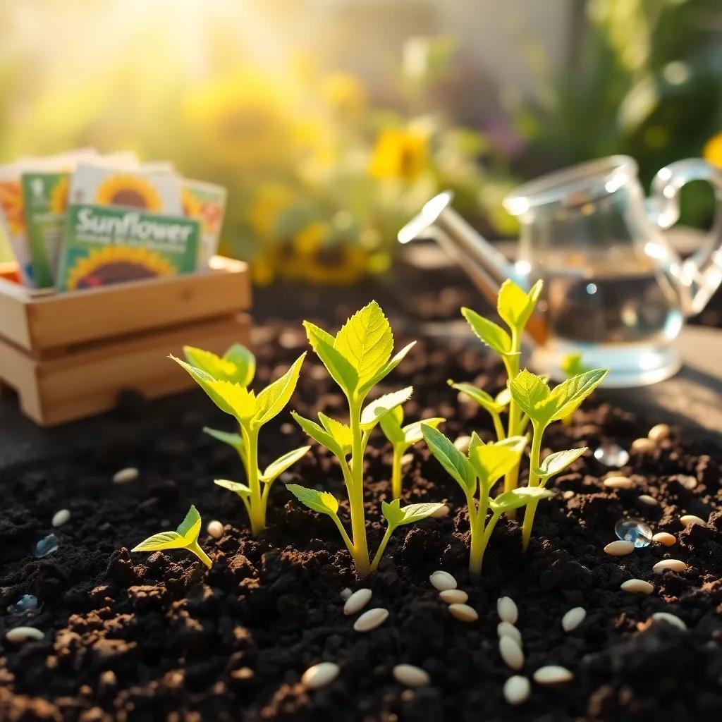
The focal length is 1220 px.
the green seedling seen at 352,440 real-world length (m): 0.112
est. distance the green seedling seen at 352,440 to the seed packet seen at 123,245 (m): 0.275
the green seedling seen at 352,440 aperture needed (m): 0.049
the green seedling seen at 352,440 vs the seed packet seen at 123,245 closest: green seedling
the small seedling leaf pair seen at 178,539 distance to camera (m): 0.517
